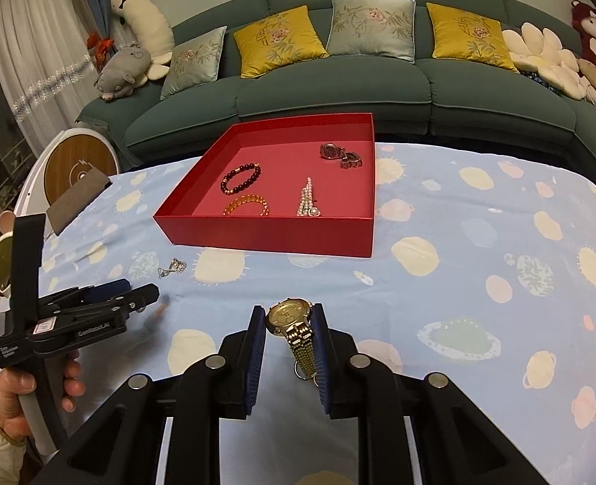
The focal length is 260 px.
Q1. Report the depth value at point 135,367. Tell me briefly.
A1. Estimated at 195 mm.

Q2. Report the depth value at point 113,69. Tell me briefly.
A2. Estimated at 880 mm.

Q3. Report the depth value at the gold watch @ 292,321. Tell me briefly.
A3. Estimated at 123 mm.

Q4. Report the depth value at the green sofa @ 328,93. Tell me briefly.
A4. Estimated at 762 mm.

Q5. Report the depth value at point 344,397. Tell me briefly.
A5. Estimated at 64 mm.

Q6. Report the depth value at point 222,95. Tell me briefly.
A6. Estimated at 907 mm.

